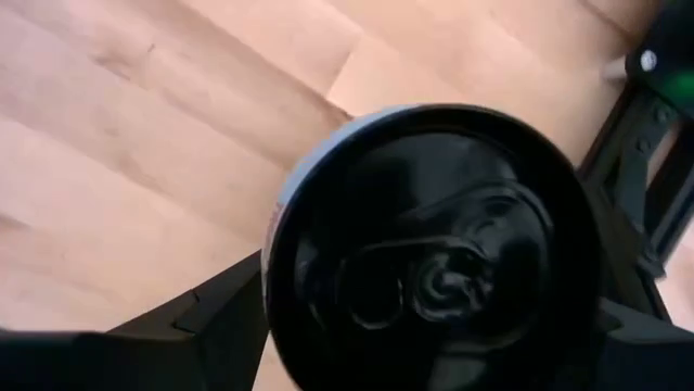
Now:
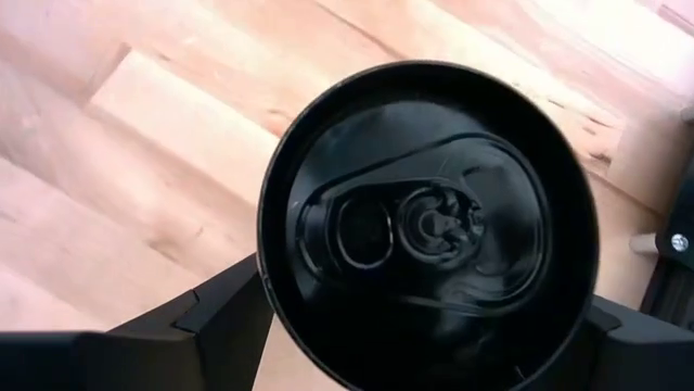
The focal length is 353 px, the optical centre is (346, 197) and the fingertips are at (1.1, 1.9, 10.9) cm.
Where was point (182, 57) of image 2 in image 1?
out of view
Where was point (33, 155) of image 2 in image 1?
out of view
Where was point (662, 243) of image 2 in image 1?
[631, 64]
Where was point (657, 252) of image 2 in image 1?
[625, 76]
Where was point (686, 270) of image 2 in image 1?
[649, 93]
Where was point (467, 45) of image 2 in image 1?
out of view
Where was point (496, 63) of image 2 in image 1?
out of view
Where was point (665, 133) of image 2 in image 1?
out of view
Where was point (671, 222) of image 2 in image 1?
[647, 39]
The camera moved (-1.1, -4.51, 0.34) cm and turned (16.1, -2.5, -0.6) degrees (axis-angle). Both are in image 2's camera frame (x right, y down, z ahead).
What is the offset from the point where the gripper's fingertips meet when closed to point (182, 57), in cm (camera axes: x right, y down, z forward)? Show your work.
Same point in image 1: out of view, so can't triangulate
Estimated depth ≈ 21.8 cm
Right of the camera ≈ -10.2 cm
Down from the camera ≈ -8.8 cm
From the fingertips = (right, down, depth) - fingertips = (-10.2, -8.8, 21.8) - (1.1, 1.9, 10.9) = (-11.3, -10.7, 10.9) cm
Between the fingers? no
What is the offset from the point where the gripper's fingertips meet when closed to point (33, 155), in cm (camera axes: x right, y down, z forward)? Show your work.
Same point in image 1: out of view, so can't triangulate
Estimated depth ≈ 19.9 cm
Right of the camera ≈ -17.9 cm
Down from the camera ≈ -2.4 cm
From the fingertips = (right, down, depth) - fingertips = (-17.9, -2.4, 19.9) - (1.1, 1.9, 10.9) = (-19.0, -4.3, 9.0) cm
Between the fingers? no
